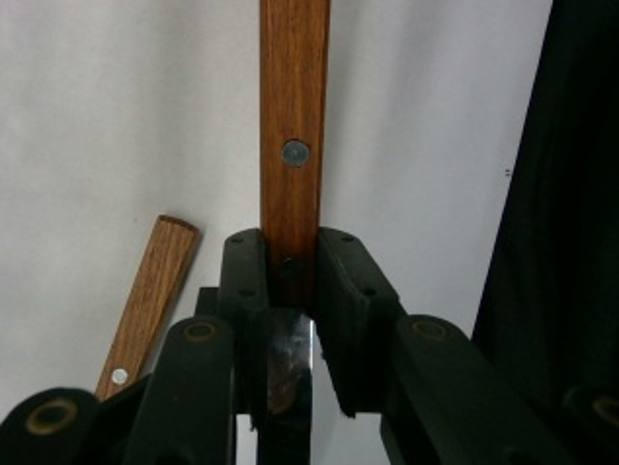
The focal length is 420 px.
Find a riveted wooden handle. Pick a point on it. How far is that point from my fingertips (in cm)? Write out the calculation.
Where the fingertips would meet: at (291, 258), depth ≈ 11.2 cm
Riveted wooden handle: at (174, 237), depth ≈ 15.5 cm
Ahead = object depth - fingertip depth = 15.5 - 11.2 = 4.3 cm
Right of the fingertips ≈ -3.9 cm
Down from the fingertips ≈ -0.5 cm
Straight-line distance = sqrt(ahead^2 + right^2 + down^2) = sqrt(4.3^2 + (-3.9)^2 + (-0.5)^2) = 5.8 cm
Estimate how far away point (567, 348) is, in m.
0.201
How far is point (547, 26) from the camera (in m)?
0.166
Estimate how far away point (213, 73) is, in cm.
16.2
